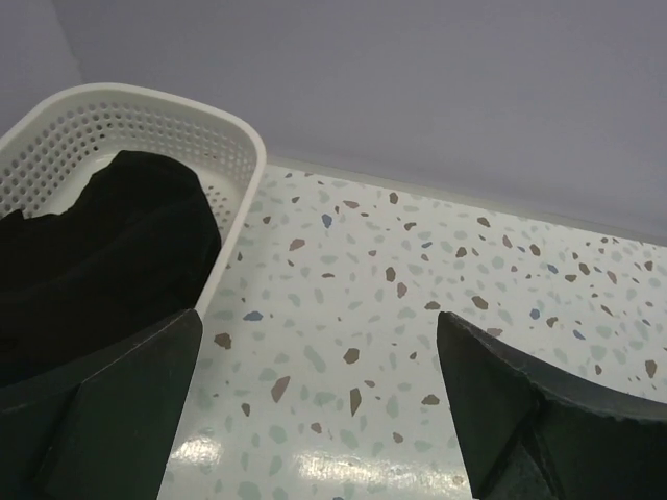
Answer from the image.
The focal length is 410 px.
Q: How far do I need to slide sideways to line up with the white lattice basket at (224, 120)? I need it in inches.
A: Left: 4.6 inches.
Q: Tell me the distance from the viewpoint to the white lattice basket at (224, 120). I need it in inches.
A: Approx. 17.7 inches.
